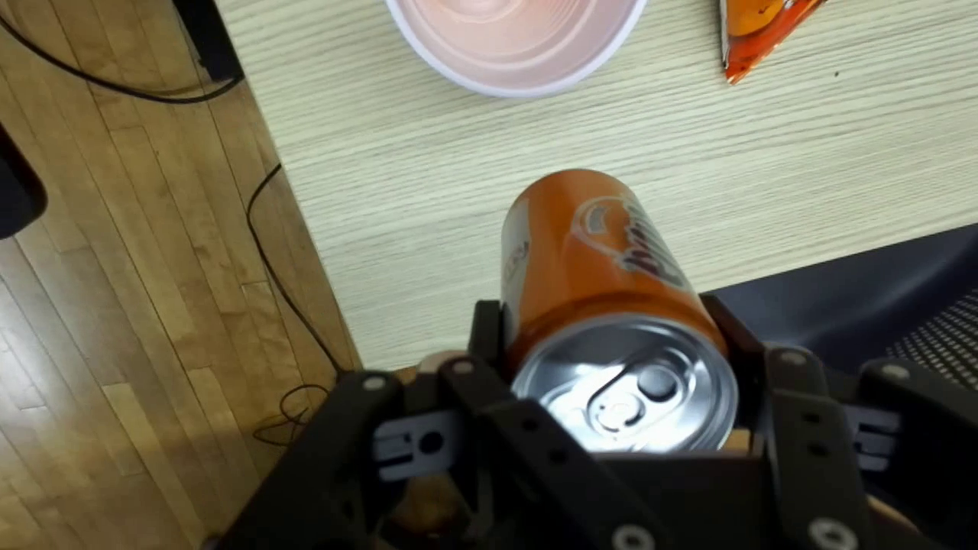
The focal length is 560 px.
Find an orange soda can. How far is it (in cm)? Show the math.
Position in the image: (616, 346)
Edge pixels: (503, 318), (702, 305)
Span in pixels = sqrt((702 - 503)^2 + (318 - 305)^2) = 199 px
Actual span: about 4.9 cm
Distance = focal length * actual span / span in pixels = 560 * 4.9 / 199 = 13.8 cm
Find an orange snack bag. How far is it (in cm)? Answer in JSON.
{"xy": [762, 21], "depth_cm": 28.1}
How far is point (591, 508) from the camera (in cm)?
7.5
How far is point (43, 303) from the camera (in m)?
1.124
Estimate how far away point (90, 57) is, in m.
0.927
